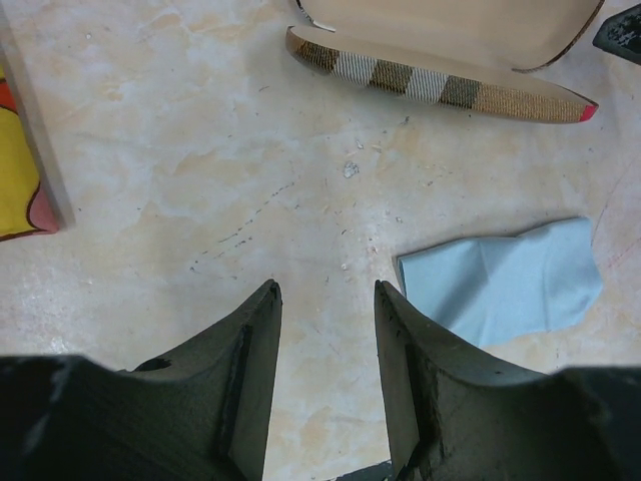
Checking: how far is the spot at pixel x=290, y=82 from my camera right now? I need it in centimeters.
20.5 cm
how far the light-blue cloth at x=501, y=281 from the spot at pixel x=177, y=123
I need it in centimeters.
19.5 cm
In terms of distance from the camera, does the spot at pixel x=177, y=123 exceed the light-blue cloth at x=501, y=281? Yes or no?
no
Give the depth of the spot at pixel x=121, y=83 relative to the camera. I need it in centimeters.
18.6 cm
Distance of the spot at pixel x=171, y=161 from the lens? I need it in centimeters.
19.1 cm
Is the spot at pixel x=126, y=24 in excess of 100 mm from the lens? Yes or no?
yes
